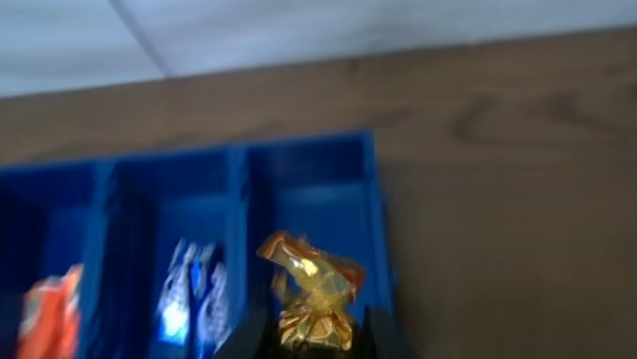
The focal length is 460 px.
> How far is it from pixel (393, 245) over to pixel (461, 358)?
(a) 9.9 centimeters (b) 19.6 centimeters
(a)
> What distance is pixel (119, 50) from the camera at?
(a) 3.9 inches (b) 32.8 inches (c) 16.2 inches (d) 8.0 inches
(c)
